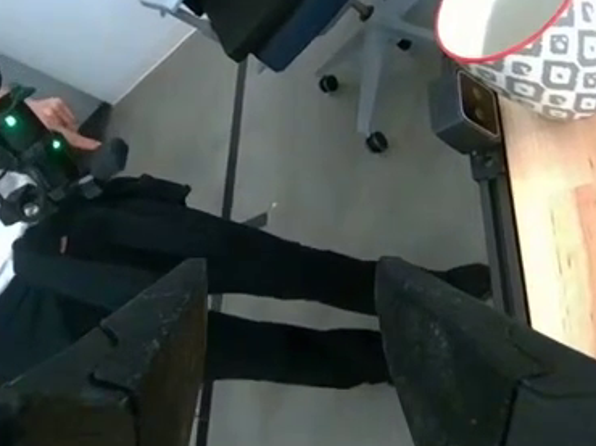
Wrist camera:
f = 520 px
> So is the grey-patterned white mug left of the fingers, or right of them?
Pretty sure it's right.
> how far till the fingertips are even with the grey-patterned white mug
Roughly 18.4 cm ahead of the tips.
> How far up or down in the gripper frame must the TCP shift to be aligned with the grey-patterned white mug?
3.5 cm up in the tool frame.
